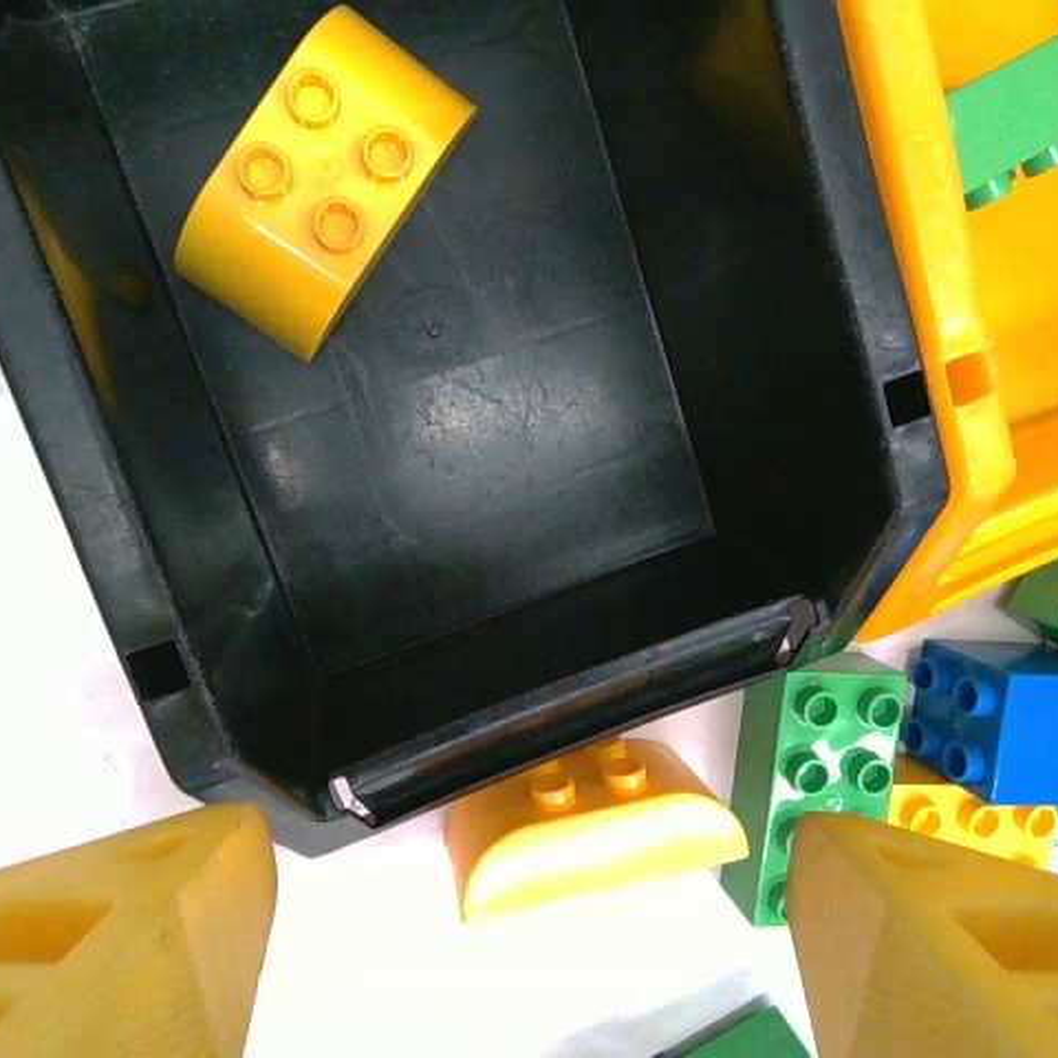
[request] If this image were displayed normally, would the blue brick at (1028, 726) show up on the right or left half?
[reply] right
[request] Horizontally speaking, is the blue brick at (1028, 726) between the yellow lego at (322, 175) and the right edge of the image?
[reply] yes
[request] To drag a cursor across this photo from the green lego at (821, 721) to the yellow lego at (322, 175), which way would you move the mouse, right or left?
[reply] left
[request] For a person standing where the camera is and facing the same way, which hand, left or right, is farther from the green lego at (821, 721)?
[reply] left
